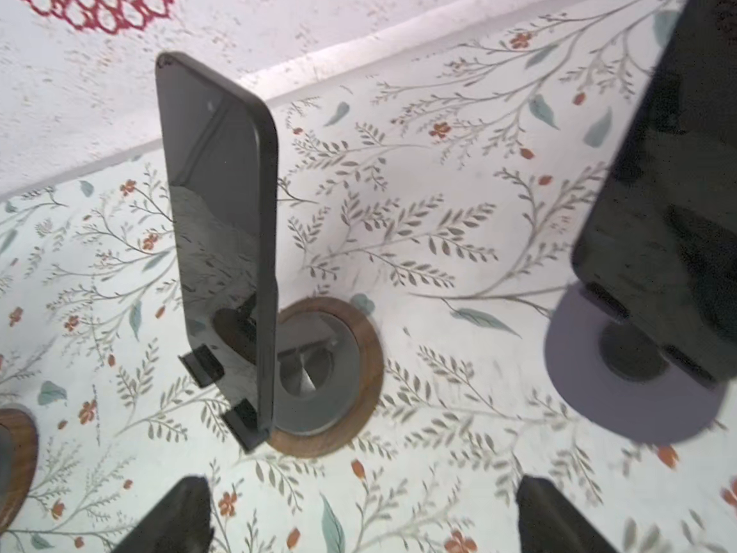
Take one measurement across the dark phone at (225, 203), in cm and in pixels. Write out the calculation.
Physical size ≈ 13.5 cm
Endpoints: (212, 70), (245, 401)
Size in pixels = √((245 − 212)² + (401 − 70)²) = 333 px
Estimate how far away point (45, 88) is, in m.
0.41
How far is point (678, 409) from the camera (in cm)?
20.8
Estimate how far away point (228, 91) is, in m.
0.13
